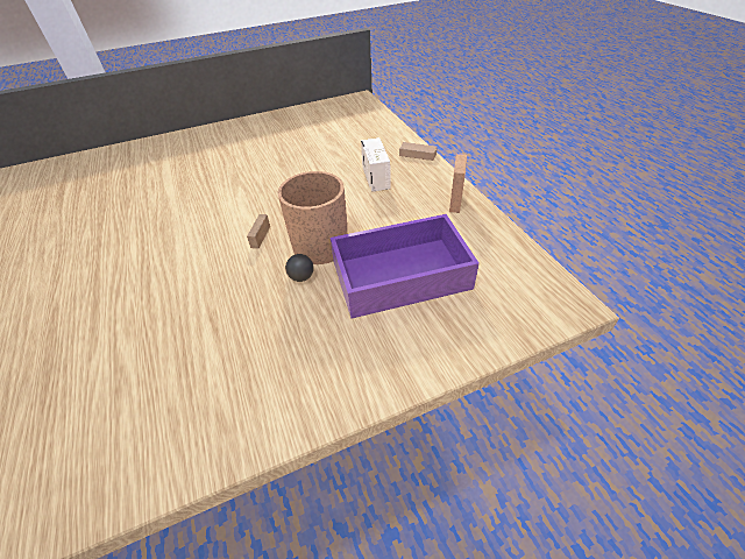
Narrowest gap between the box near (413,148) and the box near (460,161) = 112 mm
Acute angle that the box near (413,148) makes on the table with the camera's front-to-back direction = 69 degrees
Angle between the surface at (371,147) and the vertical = 89 degrees
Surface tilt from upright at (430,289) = 0 degrees
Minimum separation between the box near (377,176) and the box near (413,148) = 50 mm
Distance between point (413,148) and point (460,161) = 176 mm
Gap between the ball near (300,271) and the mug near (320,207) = 8 mm
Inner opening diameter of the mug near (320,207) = 83 mm
